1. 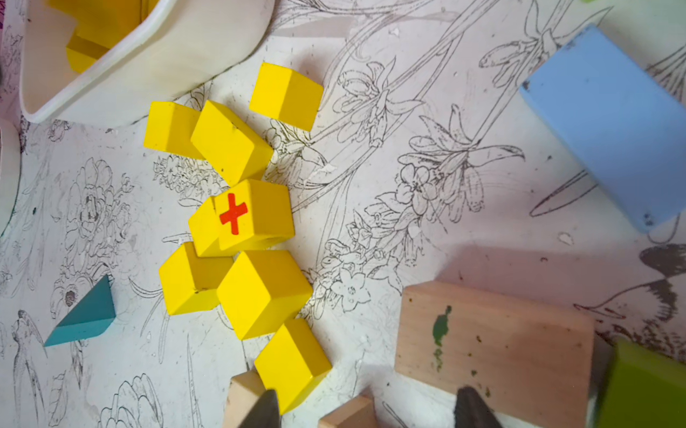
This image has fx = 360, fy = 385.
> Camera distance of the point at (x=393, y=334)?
approx. 167 mm
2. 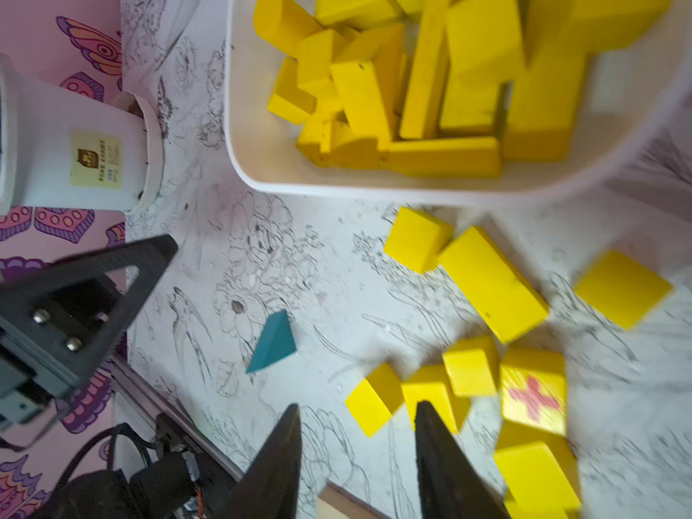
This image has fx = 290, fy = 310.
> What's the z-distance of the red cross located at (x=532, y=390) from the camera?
approx. 146 mm
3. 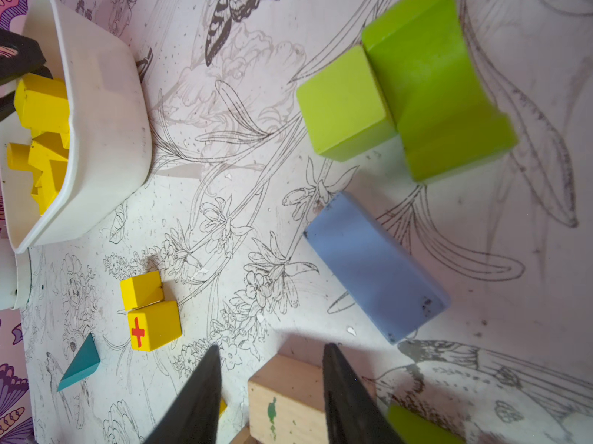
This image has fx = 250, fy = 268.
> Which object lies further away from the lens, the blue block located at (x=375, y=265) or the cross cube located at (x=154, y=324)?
the cross cube
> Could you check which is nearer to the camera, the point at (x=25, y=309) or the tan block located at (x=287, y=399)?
the tan block located at (x=287, y=399)
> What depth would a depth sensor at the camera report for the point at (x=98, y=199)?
approx. 194 mm
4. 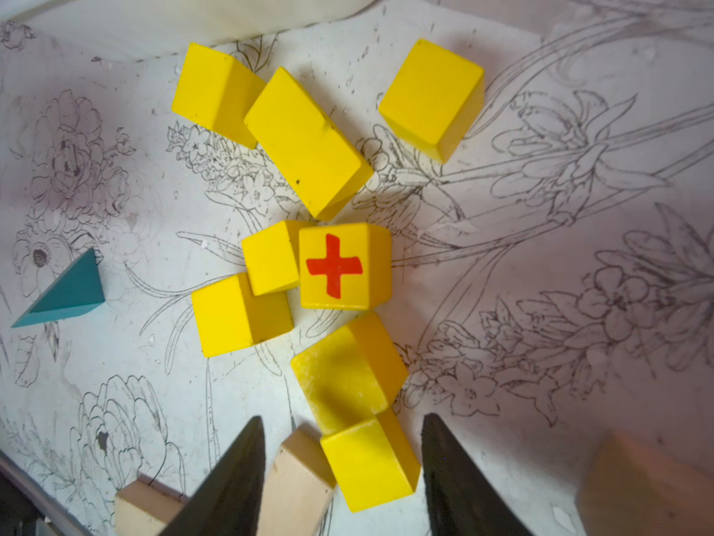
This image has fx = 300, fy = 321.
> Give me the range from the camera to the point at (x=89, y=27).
approx. 139 mm
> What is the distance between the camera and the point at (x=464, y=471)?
approx. 73 mm
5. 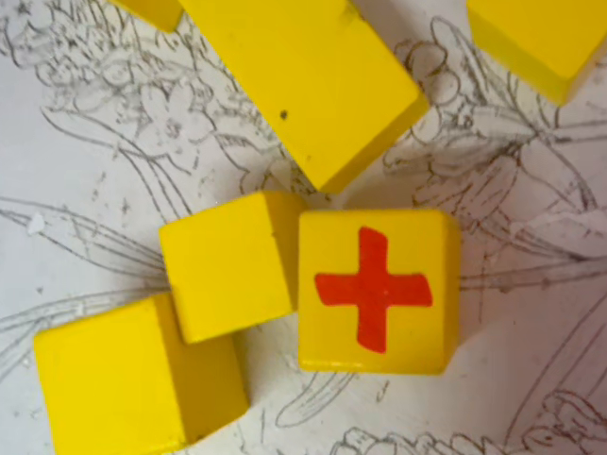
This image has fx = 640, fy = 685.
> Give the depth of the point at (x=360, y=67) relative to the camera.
approx. 135 mm
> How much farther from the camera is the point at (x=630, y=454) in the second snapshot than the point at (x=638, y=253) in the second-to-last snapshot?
45 mm
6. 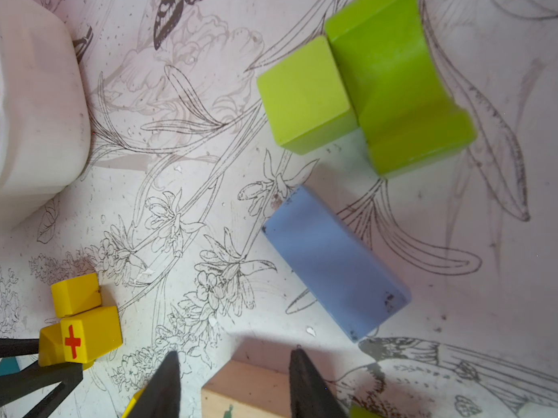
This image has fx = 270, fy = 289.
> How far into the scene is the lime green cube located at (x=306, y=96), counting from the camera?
approx. 107 mm
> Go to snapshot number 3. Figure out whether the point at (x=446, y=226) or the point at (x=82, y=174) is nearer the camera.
the point at (x=446, y=226)
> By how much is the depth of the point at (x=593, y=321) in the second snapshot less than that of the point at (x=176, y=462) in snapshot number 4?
36 mm
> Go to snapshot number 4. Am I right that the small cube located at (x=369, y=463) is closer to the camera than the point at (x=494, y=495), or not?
no
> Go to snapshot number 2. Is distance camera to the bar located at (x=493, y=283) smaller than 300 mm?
yes
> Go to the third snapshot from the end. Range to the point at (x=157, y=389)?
approx. 192 mm
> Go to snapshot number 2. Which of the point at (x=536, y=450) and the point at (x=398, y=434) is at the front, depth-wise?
the point at (x=536, y=450)
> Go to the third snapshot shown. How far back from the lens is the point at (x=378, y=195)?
approx. 125 mm
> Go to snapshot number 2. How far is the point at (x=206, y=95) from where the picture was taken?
approx. 347 mm
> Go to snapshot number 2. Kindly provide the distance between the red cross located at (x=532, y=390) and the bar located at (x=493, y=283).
approx. 54 mm
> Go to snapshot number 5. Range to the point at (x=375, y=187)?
approx. 149 mm
